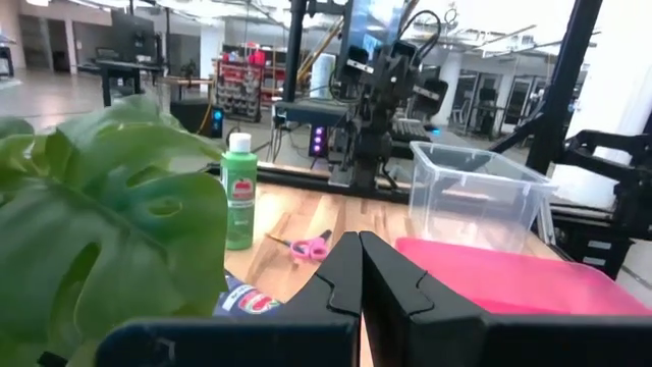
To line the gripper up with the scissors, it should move 1.6 inches to the left and 7.8 inches down.
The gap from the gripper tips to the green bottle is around 14.4 inches.
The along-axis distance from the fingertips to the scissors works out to 13.2 inches.
